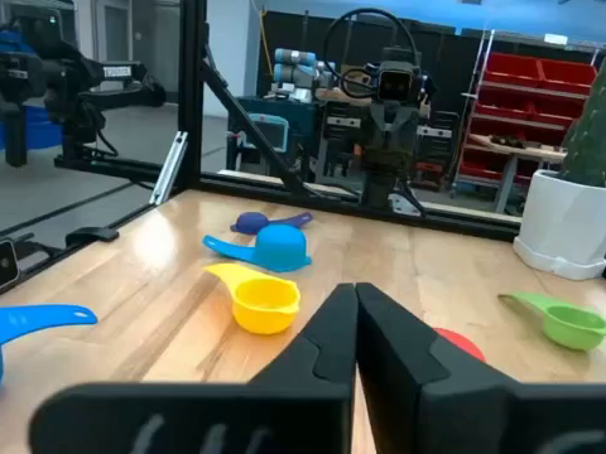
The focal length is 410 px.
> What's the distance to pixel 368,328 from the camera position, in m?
0.084
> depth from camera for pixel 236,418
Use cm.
3.6
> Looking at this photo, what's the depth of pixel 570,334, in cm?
40.6
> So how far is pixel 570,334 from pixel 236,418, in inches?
18.6
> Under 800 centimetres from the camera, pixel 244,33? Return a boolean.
True
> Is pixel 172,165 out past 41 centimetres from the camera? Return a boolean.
True
